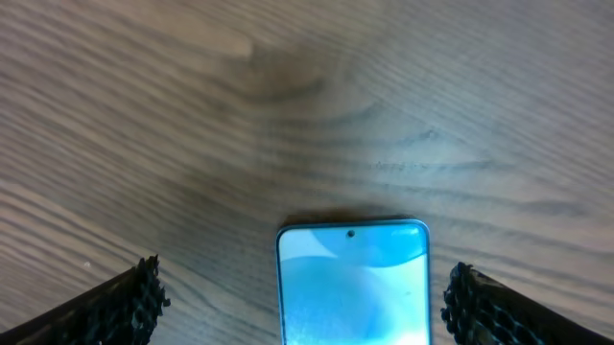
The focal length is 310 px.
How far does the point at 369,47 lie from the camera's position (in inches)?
6.13

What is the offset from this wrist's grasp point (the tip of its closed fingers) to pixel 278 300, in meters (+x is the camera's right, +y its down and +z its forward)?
(-0.015, 0.034, 0.071)

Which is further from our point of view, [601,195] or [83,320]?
[601,195]

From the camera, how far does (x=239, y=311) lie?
0.551 ft

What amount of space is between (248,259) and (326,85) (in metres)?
0.099

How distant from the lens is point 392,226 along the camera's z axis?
0.153 m

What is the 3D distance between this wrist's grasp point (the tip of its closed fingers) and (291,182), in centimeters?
7.3

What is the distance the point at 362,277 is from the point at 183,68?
0.461 feet

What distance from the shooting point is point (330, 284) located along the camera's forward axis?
157mm

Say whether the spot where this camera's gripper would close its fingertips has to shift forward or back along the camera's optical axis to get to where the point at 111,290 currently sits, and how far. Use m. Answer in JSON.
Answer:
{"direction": "back", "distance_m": 0.020}

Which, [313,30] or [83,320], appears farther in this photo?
[313,30]

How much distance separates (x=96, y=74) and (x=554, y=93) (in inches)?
9.24

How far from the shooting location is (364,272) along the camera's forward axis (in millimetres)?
156

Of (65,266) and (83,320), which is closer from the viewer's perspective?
(83,320)

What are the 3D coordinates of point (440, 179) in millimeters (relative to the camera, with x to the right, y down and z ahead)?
(68, 3, 159)

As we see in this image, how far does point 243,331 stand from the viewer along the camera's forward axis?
0.169m

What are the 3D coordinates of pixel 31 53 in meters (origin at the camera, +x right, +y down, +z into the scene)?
(-0.146, -0.064, 0.163)

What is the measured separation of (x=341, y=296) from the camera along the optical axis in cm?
15.7

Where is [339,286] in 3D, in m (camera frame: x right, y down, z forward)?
(0.016, 0.057, 0.157)

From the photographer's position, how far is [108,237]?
168 millimetres

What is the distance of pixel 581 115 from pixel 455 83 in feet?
0.213

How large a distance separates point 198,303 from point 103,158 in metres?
0.093

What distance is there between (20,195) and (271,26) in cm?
16.4

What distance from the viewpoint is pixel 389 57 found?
156mm

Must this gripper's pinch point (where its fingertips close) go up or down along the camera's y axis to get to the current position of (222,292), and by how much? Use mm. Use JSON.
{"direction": "down", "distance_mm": 31}
